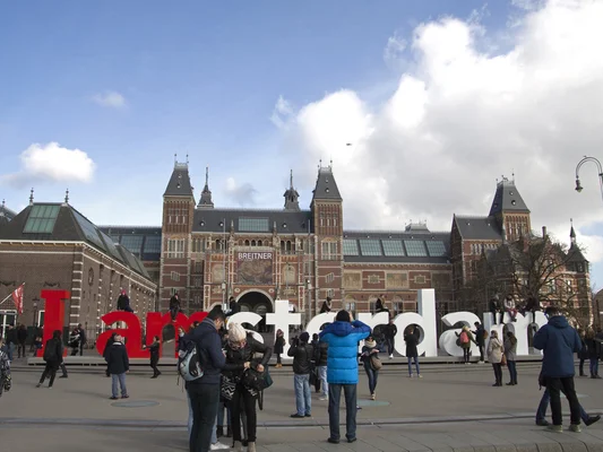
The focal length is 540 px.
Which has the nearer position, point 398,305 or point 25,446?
point 25,446

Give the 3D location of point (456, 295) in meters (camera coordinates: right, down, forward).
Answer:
(21.26, 9.56, 75.09)

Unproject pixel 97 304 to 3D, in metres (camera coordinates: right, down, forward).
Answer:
(-14.70, 5.68, 39.09)

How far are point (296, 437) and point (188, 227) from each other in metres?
63.3

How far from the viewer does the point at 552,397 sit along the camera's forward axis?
26.5 ft

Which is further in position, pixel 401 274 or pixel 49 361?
pixel 401 274

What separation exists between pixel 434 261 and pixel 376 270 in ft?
28.7

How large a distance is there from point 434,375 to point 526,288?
2598 centimetres

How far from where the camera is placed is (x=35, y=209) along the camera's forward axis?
123 feet

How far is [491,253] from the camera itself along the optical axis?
228 ft

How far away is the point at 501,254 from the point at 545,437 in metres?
54.8

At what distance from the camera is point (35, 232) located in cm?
3598

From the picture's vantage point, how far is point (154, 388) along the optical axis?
1471 centimetres

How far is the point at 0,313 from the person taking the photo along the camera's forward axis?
33803mm

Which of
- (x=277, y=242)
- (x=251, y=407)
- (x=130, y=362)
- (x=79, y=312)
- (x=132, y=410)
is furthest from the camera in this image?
(x=277, y=242)

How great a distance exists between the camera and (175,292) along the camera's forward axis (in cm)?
6807

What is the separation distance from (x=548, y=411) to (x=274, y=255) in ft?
182

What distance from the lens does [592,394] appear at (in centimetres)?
1298

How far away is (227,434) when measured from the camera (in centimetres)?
836

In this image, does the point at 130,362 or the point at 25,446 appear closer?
the point at 25,446

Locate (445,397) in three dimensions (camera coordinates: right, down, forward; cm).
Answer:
(334, 399, 1273)

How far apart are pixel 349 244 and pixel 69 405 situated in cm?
6723

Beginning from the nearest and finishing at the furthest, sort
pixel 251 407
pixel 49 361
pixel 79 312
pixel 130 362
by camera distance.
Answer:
1. pixel 251 407
2. pixel 49 361
3. pixel 130 362
4. pixel 79 312
